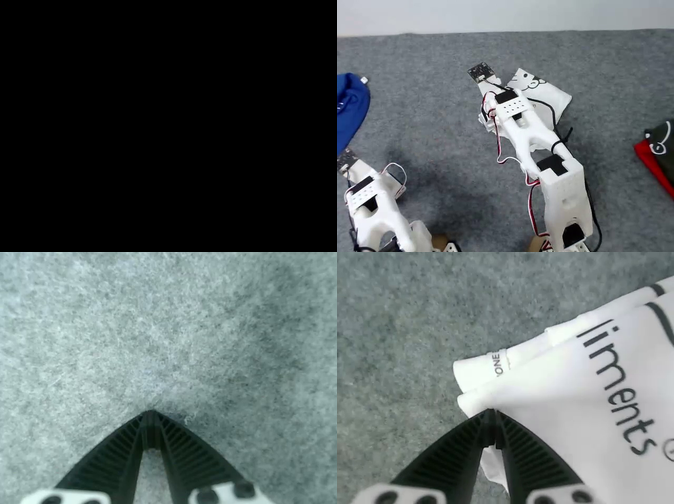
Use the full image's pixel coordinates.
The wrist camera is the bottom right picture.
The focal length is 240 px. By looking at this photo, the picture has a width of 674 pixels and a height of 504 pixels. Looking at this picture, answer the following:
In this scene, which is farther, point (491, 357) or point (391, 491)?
point (491, 357)

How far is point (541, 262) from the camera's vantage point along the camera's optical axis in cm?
12.3

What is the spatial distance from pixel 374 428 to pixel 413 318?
0.214 feet

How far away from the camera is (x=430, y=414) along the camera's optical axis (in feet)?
0.447

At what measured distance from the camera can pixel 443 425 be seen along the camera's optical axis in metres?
0.138

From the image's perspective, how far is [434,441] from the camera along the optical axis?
0.139m

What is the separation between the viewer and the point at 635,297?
0.117 metres

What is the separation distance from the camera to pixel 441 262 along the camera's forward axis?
0.122 metres

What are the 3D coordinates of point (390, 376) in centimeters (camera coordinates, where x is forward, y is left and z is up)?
(13.1, 6.5, 0.1)

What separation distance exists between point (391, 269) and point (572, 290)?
9.4 centimetres

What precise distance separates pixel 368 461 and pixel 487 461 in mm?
70

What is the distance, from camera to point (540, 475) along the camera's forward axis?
87 mm

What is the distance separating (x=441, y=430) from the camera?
138 millimetres

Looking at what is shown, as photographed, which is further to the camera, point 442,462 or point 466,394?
point 466,394

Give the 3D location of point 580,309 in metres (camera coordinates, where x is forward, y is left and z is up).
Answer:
(0.128, -0.038, 0.037)

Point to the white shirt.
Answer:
(574, 410)

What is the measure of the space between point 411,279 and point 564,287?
0.080 metres
